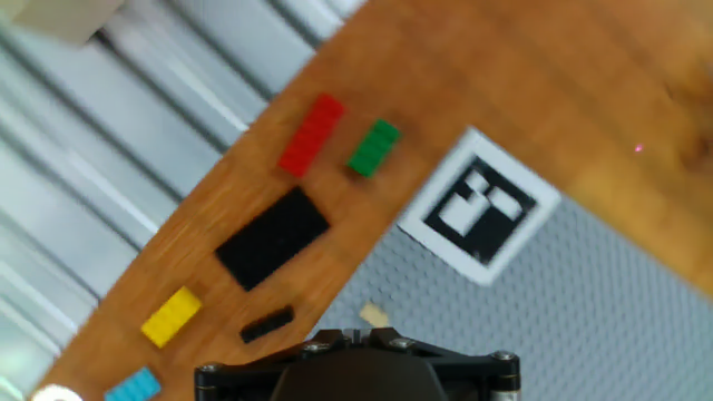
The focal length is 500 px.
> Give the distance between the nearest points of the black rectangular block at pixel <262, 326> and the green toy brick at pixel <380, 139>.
About 89mm
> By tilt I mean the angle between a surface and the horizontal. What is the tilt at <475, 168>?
About 1°
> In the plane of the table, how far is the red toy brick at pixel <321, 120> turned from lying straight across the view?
About 57°
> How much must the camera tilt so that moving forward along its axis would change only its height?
About 6°
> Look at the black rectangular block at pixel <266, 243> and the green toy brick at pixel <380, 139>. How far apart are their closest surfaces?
About 31mm
